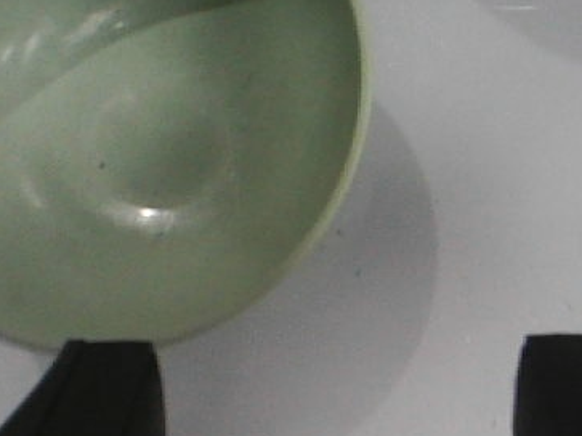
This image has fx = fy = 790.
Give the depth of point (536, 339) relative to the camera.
108 millimetres

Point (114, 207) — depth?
263 millimetres

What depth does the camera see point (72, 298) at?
235 millimetres

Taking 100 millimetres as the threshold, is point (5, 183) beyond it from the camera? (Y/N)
Y

